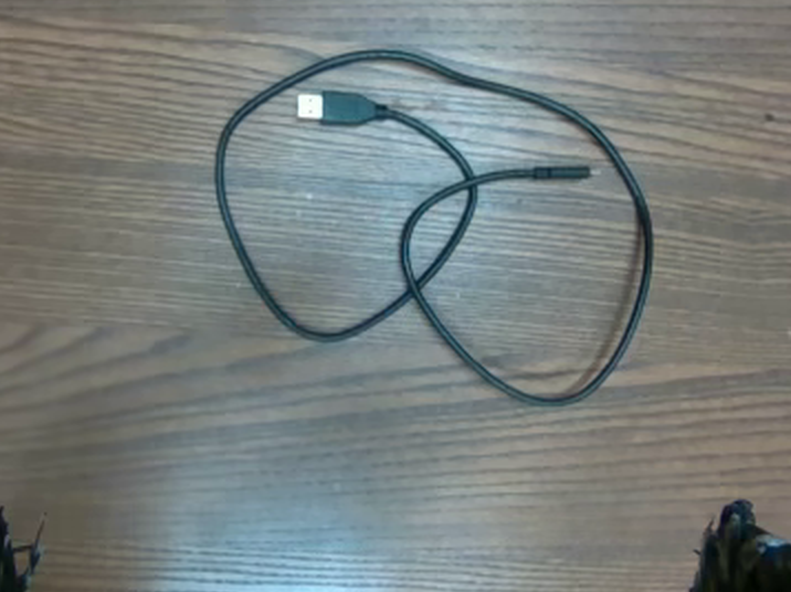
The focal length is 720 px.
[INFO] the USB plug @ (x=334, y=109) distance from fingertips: 31.4 centimetres
